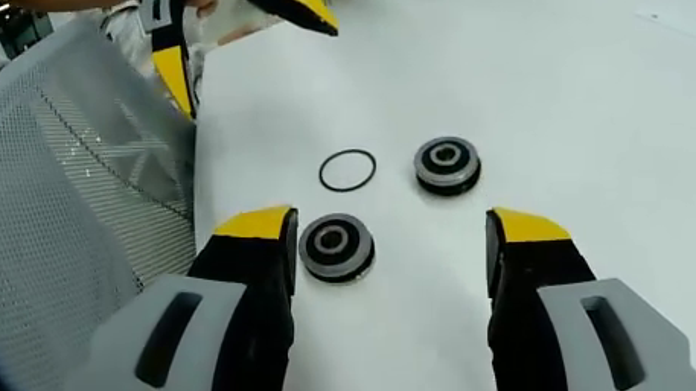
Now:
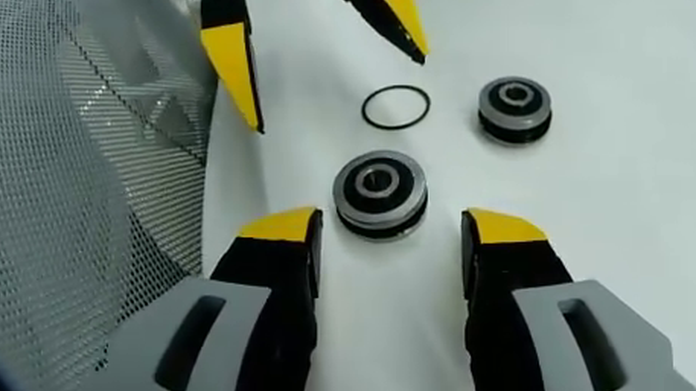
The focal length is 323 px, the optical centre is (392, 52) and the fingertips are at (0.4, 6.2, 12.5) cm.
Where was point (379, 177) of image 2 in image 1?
[332, 237]
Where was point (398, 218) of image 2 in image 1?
[349, 267]
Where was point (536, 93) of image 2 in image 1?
[464, 151]
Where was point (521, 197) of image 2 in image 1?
[455, 244]
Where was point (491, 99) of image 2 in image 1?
[423, 162]
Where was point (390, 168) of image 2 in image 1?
[341, 228]
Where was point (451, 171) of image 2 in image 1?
[395, 223]
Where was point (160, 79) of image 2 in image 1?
[138, 141]
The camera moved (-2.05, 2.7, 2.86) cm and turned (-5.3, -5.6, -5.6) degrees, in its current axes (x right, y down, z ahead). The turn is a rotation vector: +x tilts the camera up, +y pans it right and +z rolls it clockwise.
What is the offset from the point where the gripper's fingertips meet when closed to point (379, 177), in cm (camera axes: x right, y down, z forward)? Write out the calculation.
Match in image 1: (332, 237)
Lens distortion: too large to triangulate
Depth ≈ 13.6 cm
Right of the camera ≈ -0.5 cm
Down from the camera ≈ 5.6 cm
Offset = (right, down, depth) − fingertips = (-0.5, 5.6, 13.6) − (0.4, 6.2, 12.5) = (-0.9, -0.6, 1.1) cm
If I closed now, would that point be between the fingertips? maybe
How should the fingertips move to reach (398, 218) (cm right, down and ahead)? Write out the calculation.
Match in image 1: (349, 267)
Lens distortion: too large to triangulate
Depth ≈ 11.8 cm
Right of the camera ≈ 0.3 cm
Down from the camera ≈ 6.7 cm
Offset = (right, down, depth) − fingertips = (0.3, 6.7, 11.8) − (0.4, 6.2, 12.5) = (-0.1, 0.5, -0.7) cm
If I closed now, would that point be between the fingertips? yes
